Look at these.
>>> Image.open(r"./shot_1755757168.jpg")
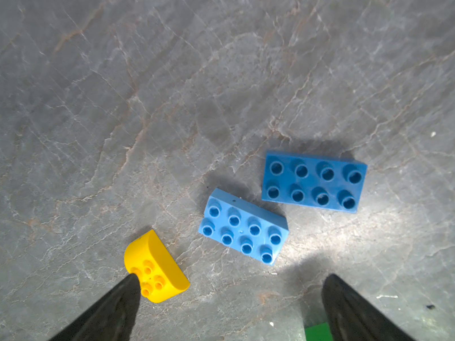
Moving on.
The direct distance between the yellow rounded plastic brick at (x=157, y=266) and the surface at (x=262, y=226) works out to 99 millimetres.
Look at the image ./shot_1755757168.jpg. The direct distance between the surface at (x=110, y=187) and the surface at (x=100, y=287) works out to 116 millimetres.
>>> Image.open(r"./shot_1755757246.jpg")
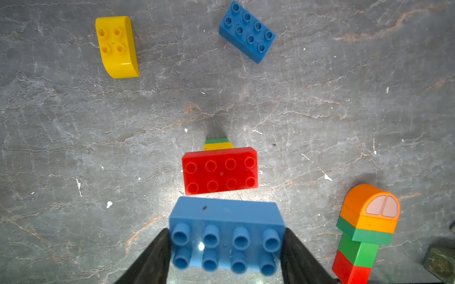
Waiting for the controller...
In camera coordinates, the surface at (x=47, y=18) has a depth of 186 millimetres.
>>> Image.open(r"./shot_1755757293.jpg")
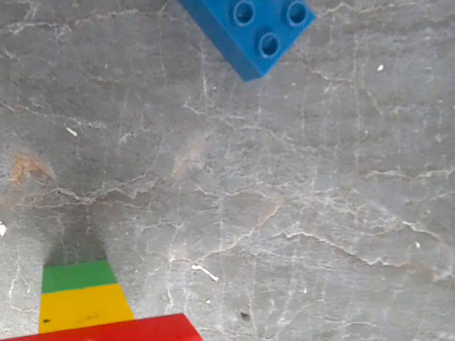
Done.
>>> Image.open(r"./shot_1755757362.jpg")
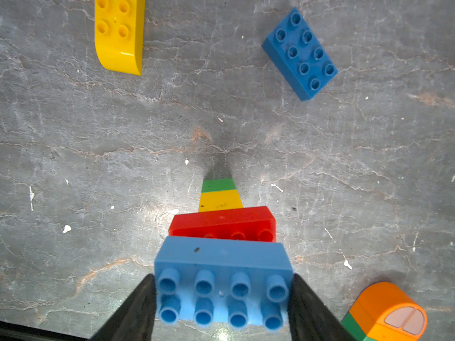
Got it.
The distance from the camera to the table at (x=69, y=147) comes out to 184 millimetres.
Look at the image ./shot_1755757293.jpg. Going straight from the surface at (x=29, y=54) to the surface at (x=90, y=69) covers 27 millimetres.
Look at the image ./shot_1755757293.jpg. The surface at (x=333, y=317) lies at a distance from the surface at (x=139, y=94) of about 150 millimetres.
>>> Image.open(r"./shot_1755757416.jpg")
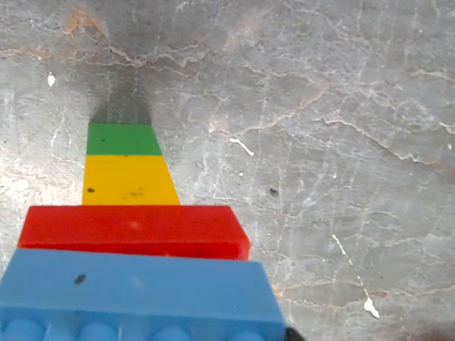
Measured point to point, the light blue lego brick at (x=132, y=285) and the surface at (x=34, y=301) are 22 millimetres apart.
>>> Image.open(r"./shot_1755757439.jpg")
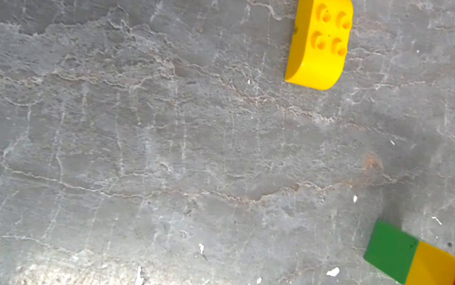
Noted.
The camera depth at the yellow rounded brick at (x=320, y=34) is 208 millimetres.
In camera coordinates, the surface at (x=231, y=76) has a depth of 214 millimetres.
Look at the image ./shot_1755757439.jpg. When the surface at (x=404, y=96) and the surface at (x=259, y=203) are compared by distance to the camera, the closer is the surface at (x=259, y=203).
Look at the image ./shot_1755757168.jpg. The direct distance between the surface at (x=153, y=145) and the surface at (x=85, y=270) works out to 161 millimetres.
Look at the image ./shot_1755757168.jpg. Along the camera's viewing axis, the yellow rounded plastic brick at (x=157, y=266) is 167 millimetres out.
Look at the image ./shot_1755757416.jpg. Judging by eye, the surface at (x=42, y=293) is 85 millimetres from the camera.
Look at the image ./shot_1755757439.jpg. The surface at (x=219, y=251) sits 231 millimetres from the camera.
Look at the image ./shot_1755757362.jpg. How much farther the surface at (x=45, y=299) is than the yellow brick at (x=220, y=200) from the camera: 64 millimetres.
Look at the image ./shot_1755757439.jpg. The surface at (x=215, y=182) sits 222 millimetres from the camera.
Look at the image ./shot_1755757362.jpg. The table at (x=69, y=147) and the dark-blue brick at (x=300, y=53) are 231 millimetres apart.
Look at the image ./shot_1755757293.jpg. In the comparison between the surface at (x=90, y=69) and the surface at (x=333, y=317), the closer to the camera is the surface at (x=90, y=69).
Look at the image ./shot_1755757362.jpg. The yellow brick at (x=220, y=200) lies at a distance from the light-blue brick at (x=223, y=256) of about 65 millimetres.
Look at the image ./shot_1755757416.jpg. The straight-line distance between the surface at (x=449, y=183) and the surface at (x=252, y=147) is 118 millimetres.
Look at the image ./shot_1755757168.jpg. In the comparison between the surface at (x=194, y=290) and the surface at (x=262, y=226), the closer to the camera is the surface at (x=262, y=226).
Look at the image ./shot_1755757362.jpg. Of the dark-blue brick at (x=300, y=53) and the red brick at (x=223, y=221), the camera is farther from the dark-blue brick.
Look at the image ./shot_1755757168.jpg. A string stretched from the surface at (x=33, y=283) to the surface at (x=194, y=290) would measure 207 millimetres.
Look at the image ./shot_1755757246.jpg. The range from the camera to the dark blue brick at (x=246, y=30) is 190 millimetres.
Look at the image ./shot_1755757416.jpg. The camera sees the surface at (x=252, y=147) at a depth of 217 millimetres.
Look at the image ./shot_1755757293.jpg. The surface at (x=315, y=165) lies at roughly 243 millimetres from the camera.
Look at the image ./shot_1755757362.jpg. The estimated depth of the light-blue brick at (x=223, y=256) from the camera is 88 millimetres.
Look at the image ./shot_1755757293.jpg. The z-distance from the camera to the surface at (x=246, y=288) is 235 millimetres.
